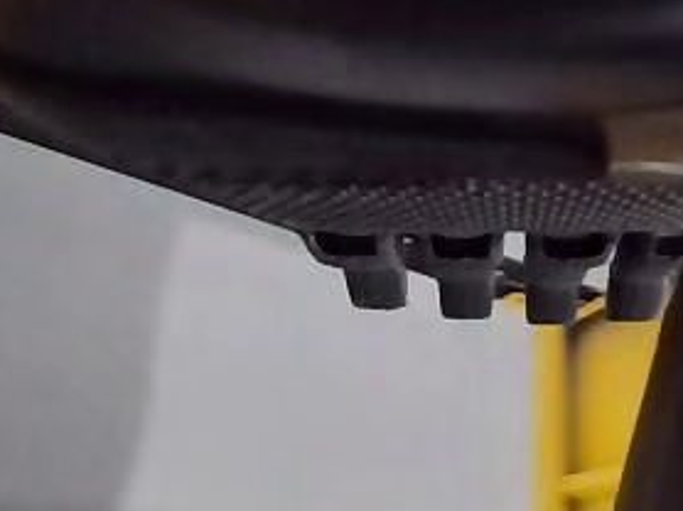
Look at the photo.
In this image, the depth of the spot at (190, 70) is roughly 2.2 inches.
The distance from the spot at (65, 74) to the spot at (566, 212) is 1.5 inches.
From the lens, the spot at (62, 87) is about 2.3 inches away.
Looking through the camera, the spot at (55, 23) is about 2.2 inches away.
